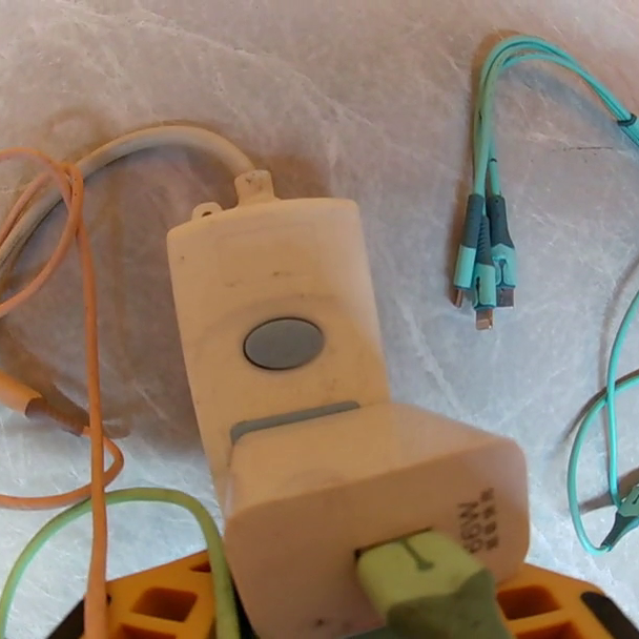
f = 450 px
Prompt: Camera's view: is rightward or leftward the way to push the plug at x=377, y=495 so it ends up touching the power strip at x=273, y=285?
Response: leftward

Prompt: Someone ordered these by distance from the lens, farthest first: the plug at x=377, y=495, then the power strip at x=273, y=285. Is that correct or wrong?
Response: wrong

Prompt: If a detector's box for the power strip at x=273, y=285 landed squarely on the plug at x=377, y=495, is the box displaced to the right or left of where it belongs?
Response: right

